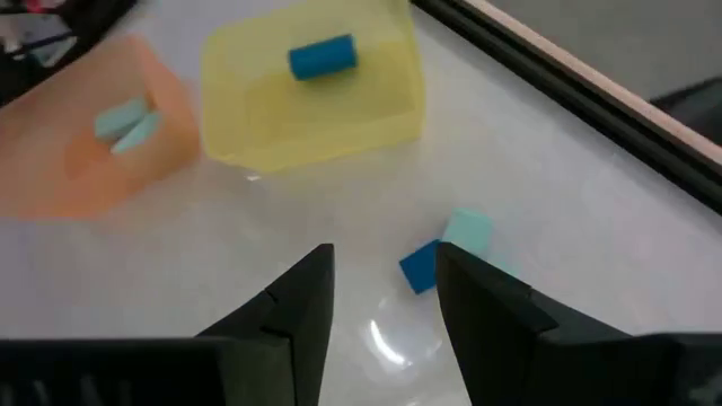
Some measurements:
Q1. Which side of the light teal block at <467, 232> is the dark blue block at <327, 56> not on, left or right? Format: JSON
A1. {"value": "right"}

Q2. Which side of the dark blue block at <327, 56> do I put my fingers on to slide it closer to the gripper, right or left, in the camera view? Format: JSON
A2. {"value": "left"}

